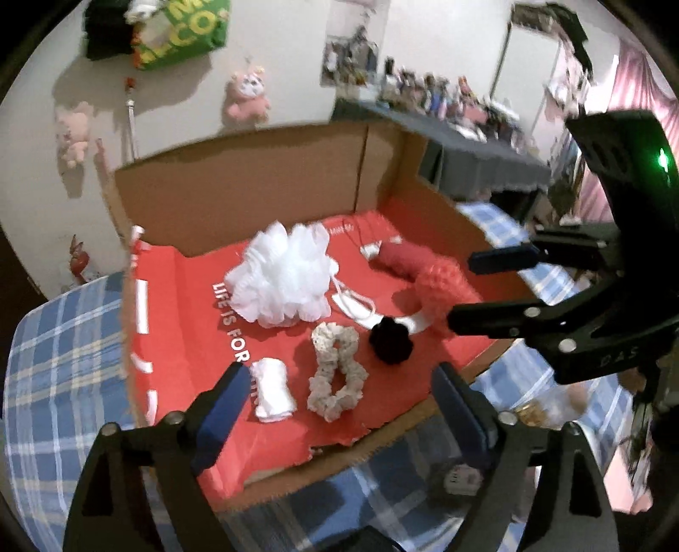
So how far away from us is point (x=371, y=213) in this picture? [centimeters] approximately 37.4 centimeters
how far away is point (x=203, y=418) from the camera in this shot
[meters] approximately 0.070 meters
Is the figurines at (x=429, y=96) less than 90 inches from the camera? yes
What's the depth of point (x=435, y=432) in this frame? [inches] approximately 7.4 inches
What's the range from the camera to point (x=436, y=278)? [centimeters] approximately 23.5 centimeters
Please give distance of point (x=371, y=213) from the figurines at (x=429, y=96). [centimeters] approximately 115.7 centimeters
